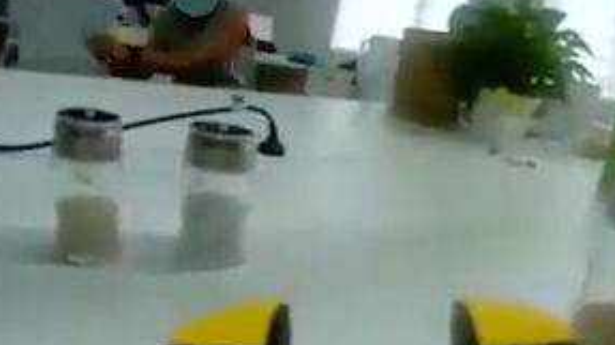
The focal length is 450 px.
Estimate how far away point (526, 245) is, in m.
0.42
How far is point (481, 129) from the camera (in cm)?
105.9
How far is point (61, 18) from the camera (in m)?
1.96
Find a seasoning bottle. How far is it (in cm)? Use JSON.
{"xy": [88, 140], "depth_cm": 22.2}
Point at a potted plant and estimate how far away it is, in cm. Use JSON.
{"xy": [513, 58], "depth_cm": 105.2}
